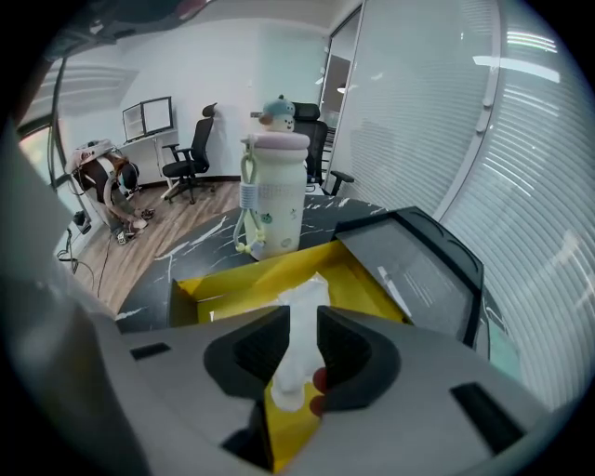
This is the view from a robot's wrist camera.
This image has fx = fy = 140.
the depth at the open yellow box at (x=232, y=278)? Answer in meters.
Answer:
0.142 meters.
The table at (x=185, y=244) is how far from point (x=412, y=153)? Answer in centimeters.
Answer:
82.1 centimeters.
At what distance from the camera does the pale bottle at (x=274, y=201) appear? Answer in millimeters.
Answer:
134 millimeters.
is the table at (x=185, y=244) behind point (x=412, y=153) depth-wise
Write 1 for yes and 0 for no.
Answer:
0
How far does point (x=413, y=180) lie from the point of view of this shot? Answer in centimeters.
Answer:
48.1 centimeters.
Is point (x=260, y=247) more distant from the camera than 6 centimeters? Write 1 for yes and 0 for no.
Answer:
1
